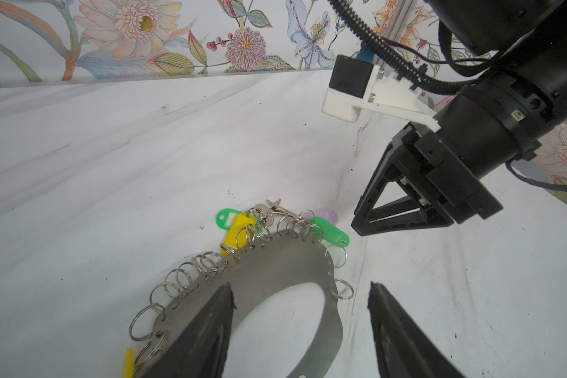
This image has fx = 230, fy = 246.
### Which side of the green tag seen at (336, 236), right or left in the camera view, faces away from the yellow-tagged key seen at (245, 219)?
Right

### If you stuck a marker halfway between the green tag seen at (336, 236) and the yellow-tagged key seen at (245, 219), which side of the marker would the yellow-tagged key seen at (245, 219) be on, left or right?
Left

